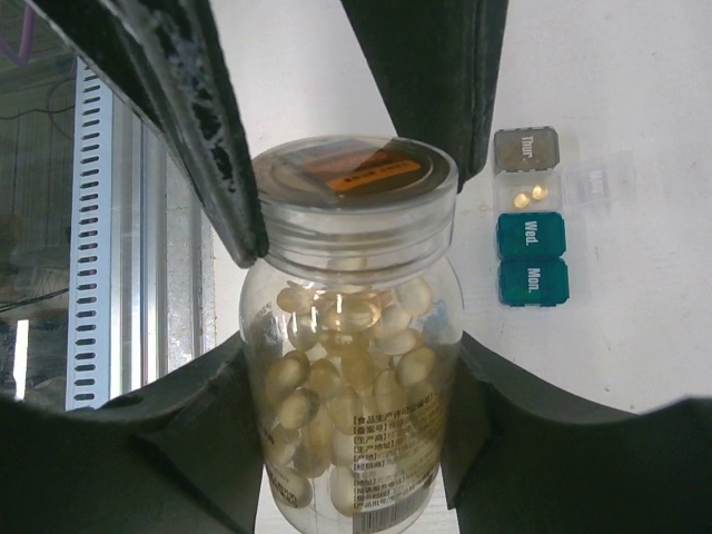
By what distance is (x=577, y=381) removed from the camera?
10.59 inches

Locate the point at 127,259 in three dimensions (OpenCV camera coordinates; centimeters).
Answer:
(-18.3, -0.8, 34.2)

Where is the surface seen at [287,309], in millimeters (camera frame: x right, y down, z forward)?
(-14, 8, 84)

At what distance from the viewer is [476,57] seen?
0.074 meters

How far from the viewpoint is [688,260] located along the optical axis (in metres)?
0.269

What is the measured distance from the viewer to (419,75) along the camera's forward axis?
8.4 centimetres

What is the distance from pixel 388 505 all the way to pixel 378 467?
16 millimetres

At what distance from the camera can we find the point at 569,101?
0.298 meters

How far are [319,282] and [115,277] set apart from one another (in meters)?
0.321

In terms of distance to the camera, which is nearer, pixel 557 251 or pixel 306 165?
pixel 306 165

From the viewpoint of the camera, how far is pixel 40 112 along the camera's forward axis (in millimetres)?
414

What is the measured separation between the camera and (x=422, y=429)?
0.098 m

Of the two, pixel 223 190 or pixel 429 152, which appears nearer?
pixel 223 190

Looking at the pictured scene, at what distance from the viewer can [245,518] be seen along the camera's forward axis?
10.5 cm

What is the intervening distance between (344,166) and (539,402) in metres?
0.055

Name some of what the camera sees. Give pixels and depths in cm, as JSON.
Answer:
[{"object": "table", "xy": [634, 78], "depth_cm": 29.2}]

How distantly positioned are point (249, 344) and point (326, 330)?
0.022m

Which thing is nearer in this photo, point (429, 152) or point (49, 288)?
point (429, 152)
